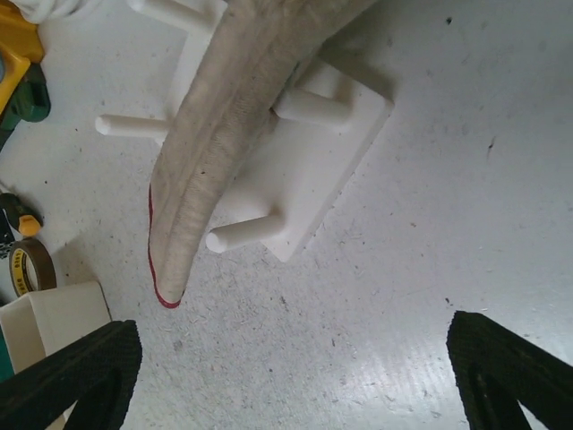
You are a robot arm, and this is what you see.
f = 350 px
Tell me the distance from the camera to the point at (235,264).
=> 10.9 inches
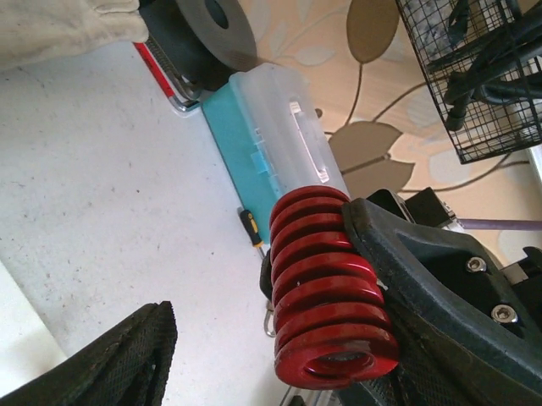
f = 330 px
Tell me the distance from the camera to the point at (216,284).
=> 17.0 inches
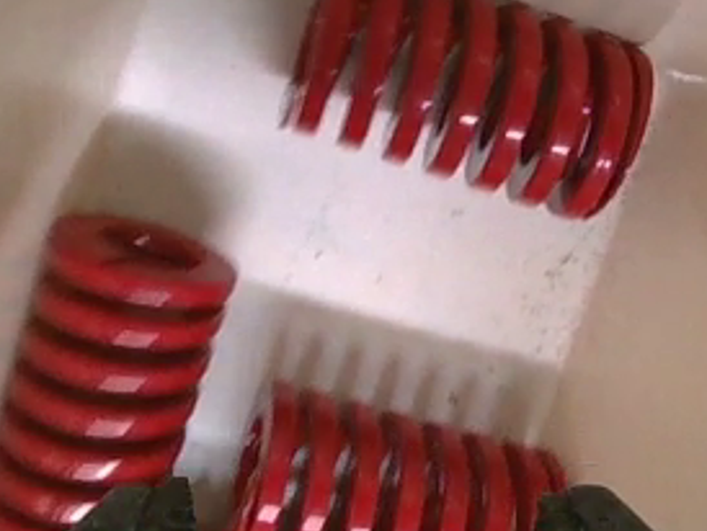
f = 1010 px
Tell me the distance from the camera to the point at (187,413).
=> 6.4 inches
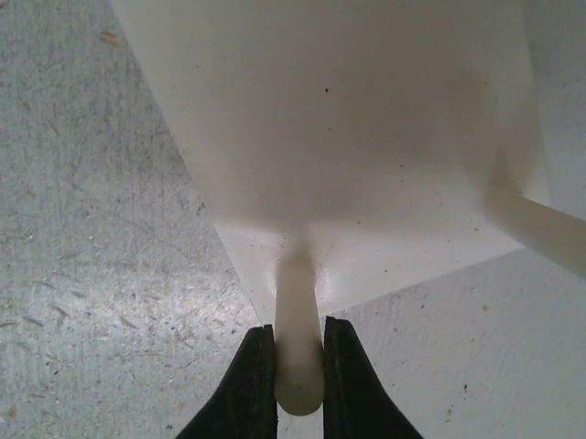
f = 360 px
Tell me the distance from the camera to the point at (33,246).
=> 5.5 inches
